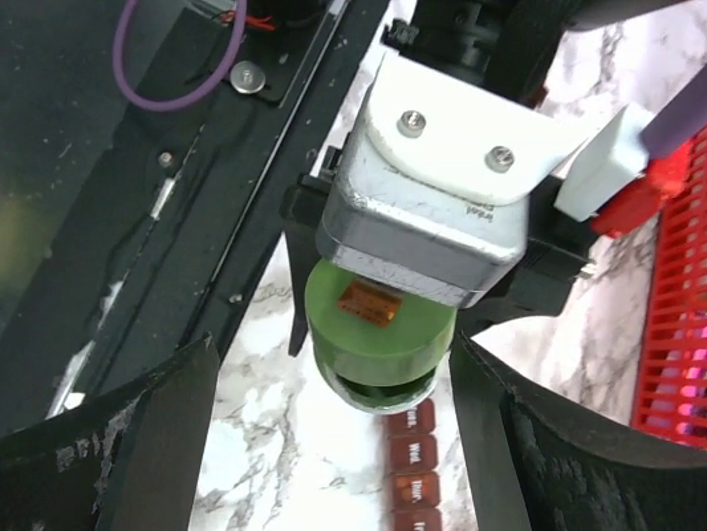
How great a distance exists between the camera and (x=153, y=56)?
45.1 cm

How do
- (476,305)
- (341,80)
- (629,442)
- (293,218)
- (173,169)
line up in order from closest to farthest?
(629,442), (293,218), (476,305), (173,169), (341,80)

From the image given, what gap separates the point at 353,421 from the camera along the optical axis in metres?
0.425

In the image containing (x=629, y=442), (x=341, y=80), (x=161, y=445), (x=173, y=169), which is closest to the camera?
(x=629, y=442)

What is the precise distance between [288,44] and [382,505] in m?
0.405

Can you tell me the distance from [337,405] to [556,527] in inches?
14.37

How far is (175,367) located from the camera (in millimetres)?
120

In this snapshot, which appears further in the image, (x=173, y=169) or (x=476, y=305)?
(x=173, y=169)

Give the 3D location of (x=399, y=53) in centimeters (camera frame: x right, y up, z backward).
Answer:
(1.7, 7.8, -19.4)

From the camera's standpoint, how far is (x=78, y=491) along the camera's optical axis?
0.243ft

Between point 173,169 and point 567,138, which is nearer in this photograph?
point 567,138

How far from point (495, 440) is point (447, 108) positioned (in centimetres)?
7.0

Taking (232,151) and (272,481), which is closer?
(272,481)

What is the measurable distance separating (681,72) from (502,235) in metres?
0.582

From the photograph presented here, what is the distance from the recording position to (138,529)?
0.093 m

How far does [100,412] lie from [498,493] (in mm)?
77

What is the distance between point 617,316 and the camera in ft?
1.591

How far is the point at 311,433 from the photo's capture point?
41.8cm

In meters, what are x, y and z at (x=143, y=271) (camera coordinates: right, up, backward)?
(-0.169, -0.005, -0.419)

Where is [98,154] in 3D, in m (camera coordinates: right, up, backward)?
(-0.209, 0.091, -0.428)

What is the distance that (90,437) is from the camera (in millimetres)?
81

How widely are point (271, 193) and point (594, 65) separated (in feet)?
1.169

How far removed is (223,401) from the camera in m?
0.411
